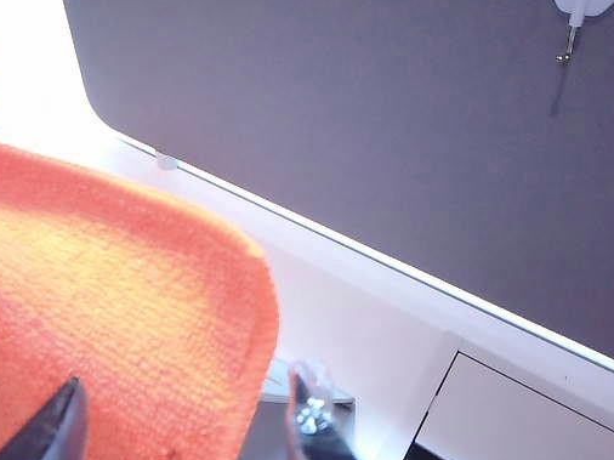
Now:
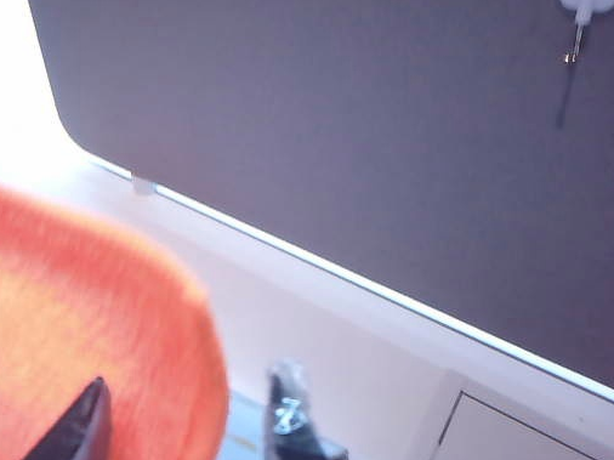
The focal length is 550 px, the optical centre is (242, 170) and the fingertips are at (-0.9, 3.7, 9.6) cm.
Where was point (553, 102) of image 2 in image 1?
[548, 95]
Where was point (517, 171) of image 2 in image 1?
[514, 156]
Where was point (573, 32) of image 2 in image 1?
[567, 33]
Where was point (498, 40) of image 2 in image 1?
[500, 38]
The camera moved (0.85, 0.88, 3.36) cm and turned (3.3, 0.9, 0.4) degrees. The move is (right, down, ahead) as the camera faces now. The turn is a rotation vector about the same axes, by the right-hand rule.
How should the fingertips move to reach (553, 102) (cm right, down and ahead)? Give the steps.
Match in image 1: (548, 95)
Lens distortion: small
Without the rotation = (548, 95) rotated by (-3.3, -0.9, -0.4) degrees = (535, 125)
Shift in y = 125 − 102 = 23 px
Pixels from centre = 125 − 170 = -45 px
Depth = (focal length × move down − pixels from centre × move ahead) ÷ shift = (550 × 0.88 − (-45) × 3.36) ÷ 23 = (484 − (-151.2)) ÷ 23 = 635.2 ÷ 23 = 27.6 cm
Right of the camera = (x − centre x) × depth ÷ focal length = (553 − 242) × 27.6 ÷ 550 = 15.6 cm
Down from the camera = (y − centre y) × depth ÷ focal length = (102 − 170) × 27.6 ÷ 550 = -3.4 cm
Offset = (right, down, depth) − fingertips = (15.6, -3.4, 27.6) − (-0.9, 3.7, 9.6) = (16.5, -7.1, 18.0) cm
Would the fingertips close on that exact spot? no
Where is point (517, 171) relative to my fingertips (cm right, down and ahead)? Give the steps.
Match in image 1: (514, 156)
Lens distortion: small
Without the rotation = (514, 156) rotated by (-3.3, -0.9, -0.4) degrees = (503, 186)
Shift in y = 186 − 171 = 15 px
Pixels from centre = 186 − 170 = 16 px
Depth = (focal length × move down − pixels from centre × move ahead) ÷ shift = (550 × 0.88 − 16 × 3.36) ÷ 15 = (484 − 53.76) ÷ 15 = 430.24 ÷ 15 = 28.7 cm
Right of the camera ≈ 14.2 cm
Down from the camera ≈ 0.1 cm
Offset = (right, down, depth) − fingertips = (14.2, 0.1, 28.7) − (-0.9, 3.7, 9.6) = (15.1, -3.6, 19.1) cm
Would the fingertips close on that exact spot? no
